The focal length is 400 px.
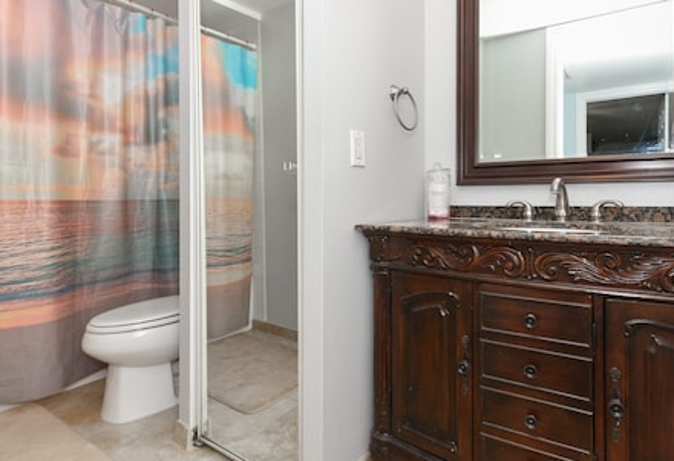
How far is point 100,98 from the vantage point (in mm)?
2332

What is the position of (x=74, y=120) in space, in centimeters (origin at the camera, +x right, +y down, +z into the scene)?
(-141, -60, 225)

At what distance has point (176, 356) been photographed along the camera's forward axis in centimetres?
212

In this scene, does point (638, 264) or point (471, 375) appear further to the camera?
point (471, 375)

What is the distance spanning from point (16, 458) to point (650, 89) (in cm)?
284

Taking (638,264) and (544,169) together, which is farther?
(544,169)

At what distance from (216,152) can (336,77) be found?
0.74 m

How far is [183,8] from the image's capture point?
1748 mm

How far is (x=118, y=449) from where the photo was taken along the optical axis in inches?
72.2

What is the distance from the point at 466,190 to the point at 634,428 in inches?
40.8

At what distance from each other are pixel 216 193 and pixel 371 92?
0.82m

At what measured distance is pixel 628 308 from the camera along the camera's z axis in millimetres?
982

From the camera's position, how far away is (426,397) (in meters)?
1.37

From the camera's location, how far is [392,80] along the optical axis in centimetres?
162

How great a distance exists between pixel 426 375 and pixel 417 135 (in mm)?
1013

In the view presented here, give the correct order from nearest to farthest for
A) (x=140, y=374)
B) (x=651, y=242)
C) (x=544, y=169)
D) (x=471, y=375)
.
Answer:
(x=651, y=242) → (x=471, y=375) → (x=544, y=169) → (x=140, y=374)

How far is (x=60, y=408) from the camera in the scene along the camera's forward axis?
7.17 feet

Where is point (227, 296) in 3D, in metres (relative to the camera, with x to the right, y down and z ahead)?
(-0.47, 0.28, 1.81)

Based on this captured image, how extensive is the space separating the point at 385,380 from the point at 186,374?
0.90m

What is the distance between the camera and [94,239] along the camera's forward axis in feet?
7.79

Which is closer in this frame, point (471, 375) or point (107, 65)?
point (471, 375)

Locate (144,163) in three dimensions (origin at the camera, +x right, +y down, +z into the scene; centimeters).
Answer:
(-118, -42, 255)

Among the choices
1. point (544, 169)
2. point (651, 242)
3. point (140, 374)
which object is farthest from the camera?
point (140, 374)
